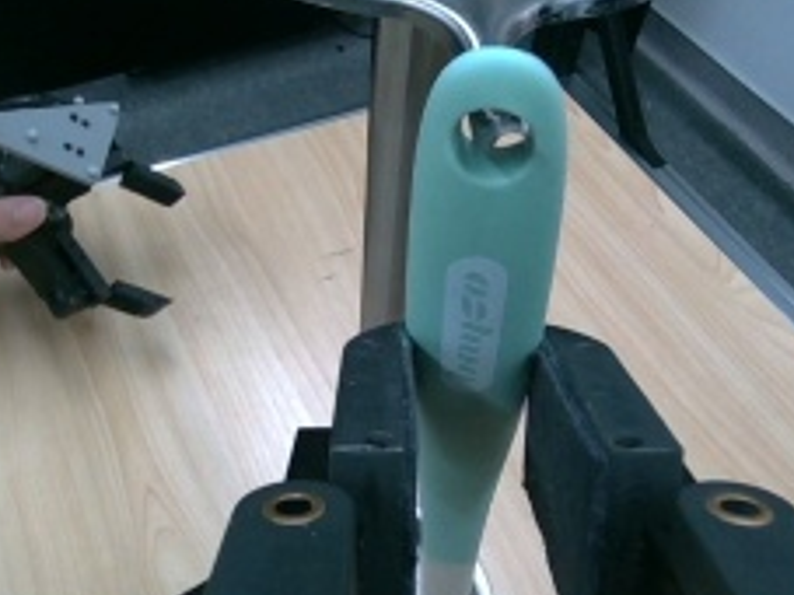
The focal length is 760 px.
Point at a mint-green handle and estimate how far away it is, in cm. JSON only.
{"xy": [484, 190], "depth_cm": 8.5}
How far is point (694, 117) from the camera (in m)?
1.720
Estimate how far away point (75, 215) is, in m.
0.600
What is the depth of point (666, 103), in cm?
174.6
